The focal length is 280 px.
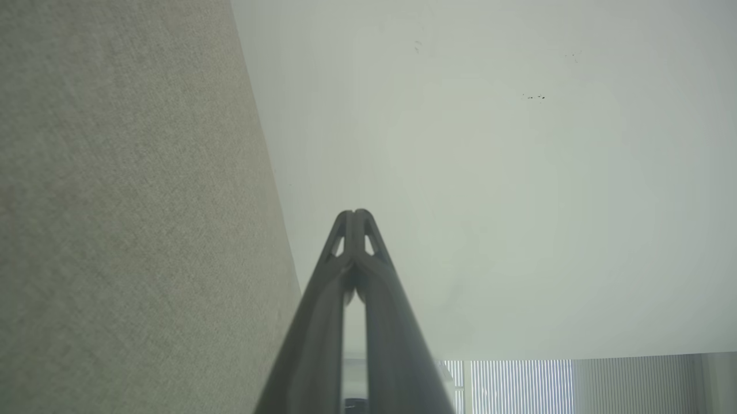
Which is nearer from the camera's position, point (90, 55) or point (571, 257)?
point (90, 55)

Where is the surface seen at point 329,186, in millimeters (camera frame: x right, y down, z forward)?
(-94, -30, 707)

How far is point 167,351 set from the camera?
0.186 meters

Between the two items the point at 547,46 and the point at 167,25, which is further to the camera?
the point at 547,46

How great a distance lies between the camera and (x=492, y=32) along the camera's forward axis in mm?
512

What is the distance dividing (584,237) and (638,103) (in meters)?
0.394

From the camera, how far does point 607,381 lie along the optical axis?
113.5 cm

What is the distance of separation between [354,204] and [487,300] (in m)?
0.591

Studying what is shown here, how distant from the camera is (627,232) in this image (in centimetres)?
76.3

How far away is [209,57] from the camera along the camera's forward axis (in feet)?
0.773

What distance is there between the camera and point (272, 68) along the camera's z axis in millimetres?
546

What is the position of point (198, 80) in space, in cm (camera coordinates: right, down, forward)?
(-13.3, -9.3, 21.9)

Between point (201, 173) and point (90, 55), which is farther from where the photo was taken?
point (201, 173)

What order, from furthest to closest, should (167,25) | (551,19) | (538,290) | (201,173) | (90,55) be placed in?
1. (538,290)
2. (551,19)
3. (201,173)
4. (167,25)
5. (90,55)

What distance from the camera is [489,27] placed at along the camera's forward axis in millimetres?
507

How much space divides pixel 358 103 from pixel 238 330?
0.465 metres

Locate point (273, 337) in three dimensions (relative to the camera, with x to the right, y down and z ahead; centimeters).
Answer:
(-12.6, 19.1, 38.0)

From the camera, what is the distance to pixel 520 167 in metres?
0.680

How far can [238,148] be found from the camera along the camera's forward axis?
287 mm

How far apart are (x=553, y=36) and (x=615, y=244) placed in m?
0.643

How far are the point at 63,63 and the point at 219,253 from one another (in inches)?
6.73

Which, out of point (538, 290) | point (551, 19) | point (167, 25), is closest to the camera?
point (167, 25)
